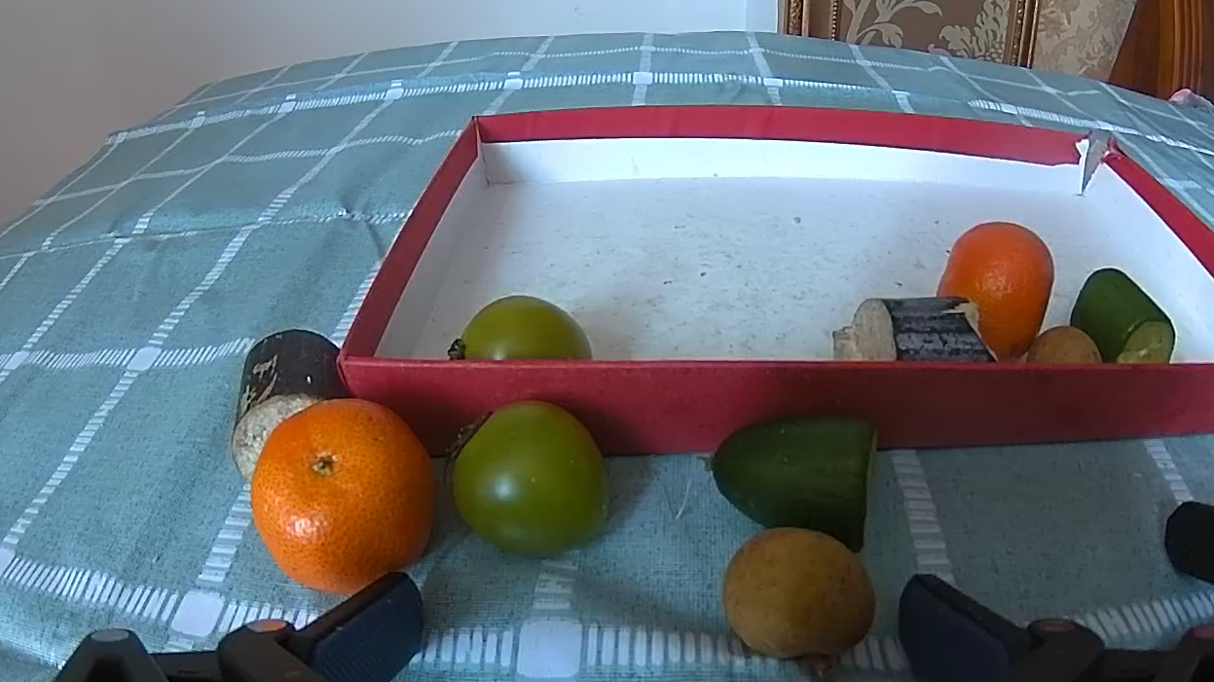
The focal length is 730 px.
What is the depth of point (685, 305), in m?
0.23
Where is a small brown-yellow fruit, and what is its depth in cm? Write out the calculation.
Location: (797, 592)
Edges: (722, 592), (872, 592)
Span in the image = 872 − 722 = 150 px
True span ≈ 2.8 cm
Distance = focal length × true span / span in the image = 730 × 2.8 / 150 = 13.6 cm
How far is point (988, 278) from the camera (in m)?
0.19
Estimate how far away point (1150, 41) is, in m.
0.80
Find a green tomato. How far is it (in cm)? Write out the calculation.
Location: (527, 483)
Edges: (452, 478), (605, 478)
Span in the image = 605 − 452 = 153 px
True span ≈ 3.2 cm
Distance = focal length × true span / span in the image = 730 × 3.2 / 153 = 15.3 cm
